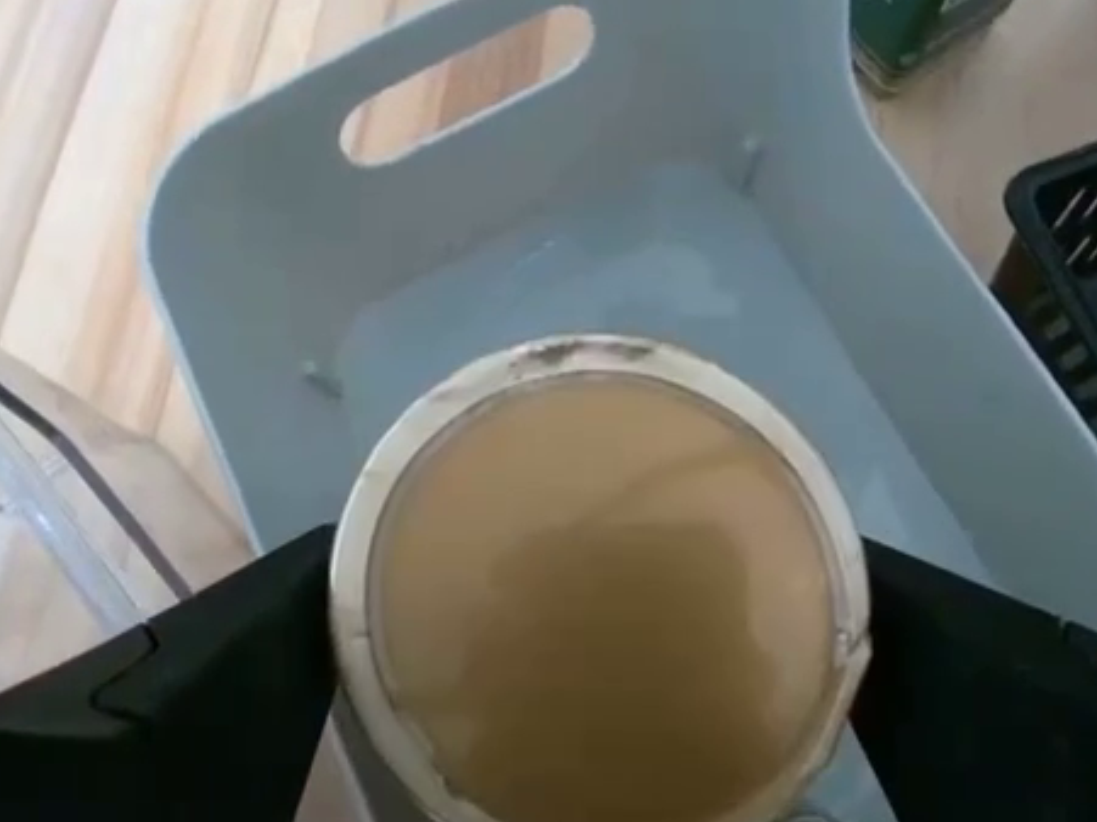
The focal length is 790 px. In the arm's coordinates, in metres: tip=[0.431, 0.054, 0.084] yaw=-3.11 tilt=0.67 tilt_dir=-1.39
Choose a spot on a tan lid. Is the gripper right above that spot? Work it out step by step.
Tan lid: at (599, 584)
Where the gripper would land: (585, 567)
Offset right in the image ≈ 0.002 m
Offset up in the image ≈ -0.005 m
Image right, in the arm's axes = (cos(yaw), sin(yaw)) = (cos(-3.11), sin(-3.11)) = (-1.000, -0.032)
Image up, in the arm's axes = (-sin(yaw), cos(yaw)) = (0.032, -1.000)
Move = offset right × image right + offset up × image up = 0.002 × (-1.000, -0.032) + (-0.005) × (0.032, -1.000) = (-0.002, 0.005) m
Goal = tip + move = (0.431, 0.054) + (-0.002, 0.005) = (0.429, 0.059) m
Distance to move = √((-0.002)² + 0.005²) = 0.005 m
Lined up (within 0.02 m)? 0.005 < 0.02, so yes
